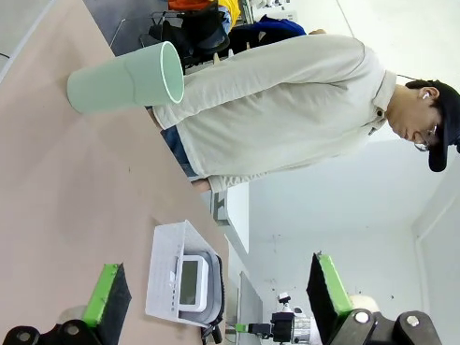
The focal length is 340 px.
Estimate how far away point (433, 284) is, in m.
2.727
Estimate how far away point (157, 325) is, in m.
0.678
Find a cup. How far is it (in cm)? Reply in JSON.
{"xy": [128, 79], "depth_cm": 43.6}
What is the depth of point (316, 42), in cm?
77.5
